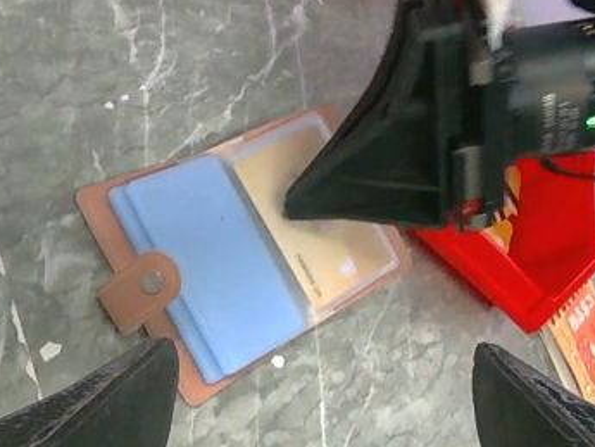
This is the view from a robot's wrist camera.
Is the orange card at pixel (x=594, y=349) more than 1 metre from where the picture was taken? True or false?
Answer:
False.
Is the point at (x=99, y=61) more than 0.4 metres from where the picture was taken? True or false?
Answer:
False.
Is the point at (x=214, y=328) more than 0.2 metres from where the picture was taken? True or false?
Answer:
True.
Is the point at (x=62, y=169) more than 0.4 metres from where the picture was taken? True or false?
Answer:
False.
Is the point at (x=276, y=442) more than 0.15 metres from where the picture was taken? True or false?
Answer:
True.
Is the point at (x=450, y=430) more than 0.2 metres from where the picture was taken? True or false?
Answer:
True.
